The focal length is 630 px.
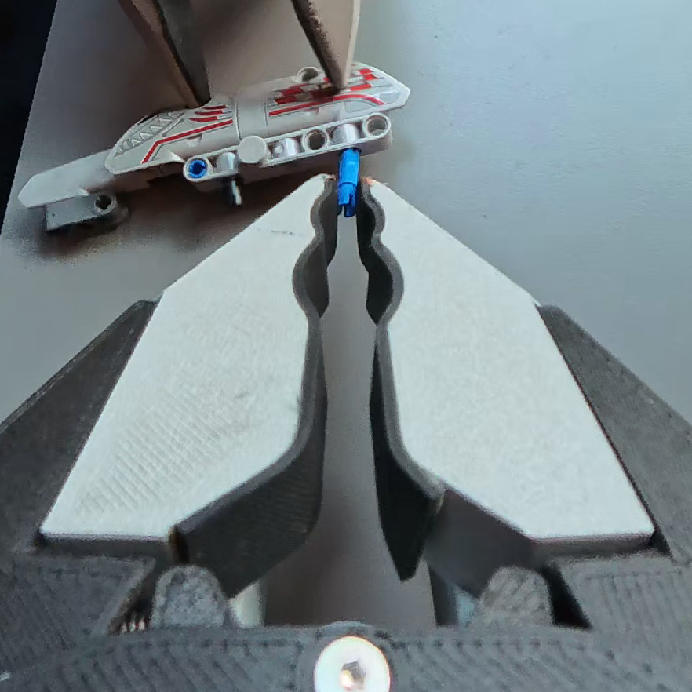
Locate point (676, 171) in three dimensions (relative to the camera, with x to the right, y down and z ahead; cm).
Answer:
(8.2, -4.5, 15.0)

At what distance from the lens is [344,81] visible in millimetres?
155

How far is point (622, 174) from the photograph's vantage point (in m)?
0.153

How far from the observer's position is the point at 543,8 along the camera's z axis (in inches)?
6.49

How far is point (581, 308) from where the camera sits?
151 mm

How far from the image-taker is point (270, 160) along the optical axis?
160mm

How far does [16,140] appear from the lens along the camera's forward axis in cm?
20.5

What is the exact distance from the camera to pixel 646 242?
0.149m

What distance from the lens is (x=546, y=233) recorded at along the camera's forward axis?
0.509 ft

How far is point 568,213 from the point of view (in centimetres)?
15.5

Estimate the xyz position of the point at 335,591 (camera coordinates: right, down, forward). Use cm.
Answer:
(-0.2, 5.2, 15.3)
